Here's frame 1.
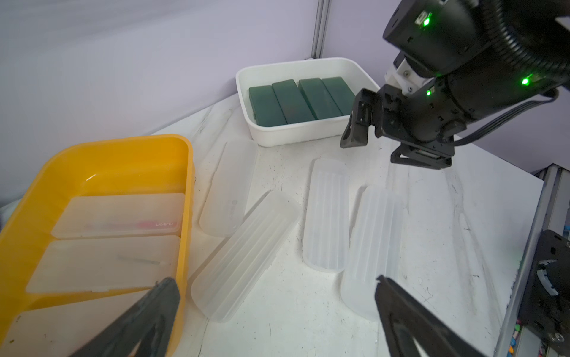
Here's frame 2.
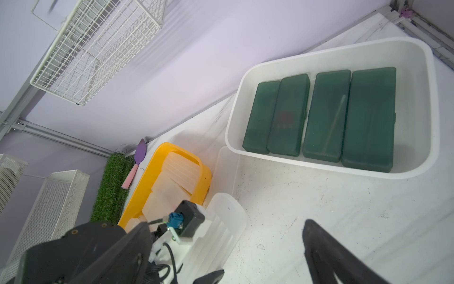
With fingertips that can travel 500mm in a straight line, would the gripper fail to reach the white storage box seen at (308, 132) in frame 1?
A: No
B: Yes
A
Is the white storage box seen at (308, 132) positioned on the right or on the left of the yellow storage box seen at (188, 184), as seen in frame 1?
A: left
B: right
B
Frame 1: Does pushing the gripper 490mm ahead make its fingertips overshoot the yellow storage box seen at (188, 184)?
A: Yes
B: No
A
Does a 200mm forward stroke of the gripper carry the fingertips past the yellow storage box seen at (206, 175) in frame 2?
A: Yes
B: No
B
